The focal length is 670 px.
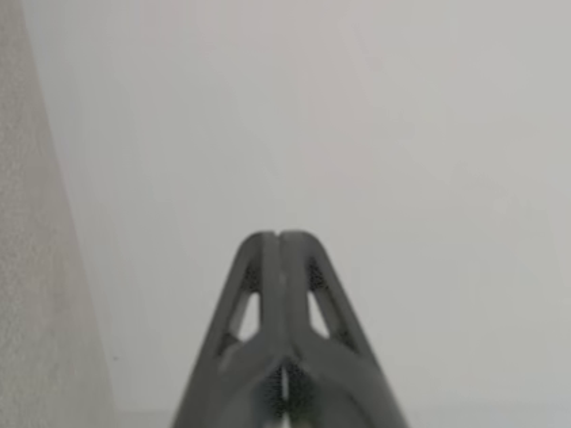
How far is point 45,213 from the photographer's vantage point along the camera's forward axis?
1.321 feet

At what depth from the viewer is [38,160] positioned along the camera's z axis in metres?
0.393

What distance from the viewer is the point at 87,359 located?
1.591 ft

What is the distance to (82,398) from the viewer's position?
0.470 meters

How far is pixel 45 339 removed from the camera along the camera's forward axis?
0.401 m

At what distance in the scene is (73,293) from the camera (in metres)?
0.458
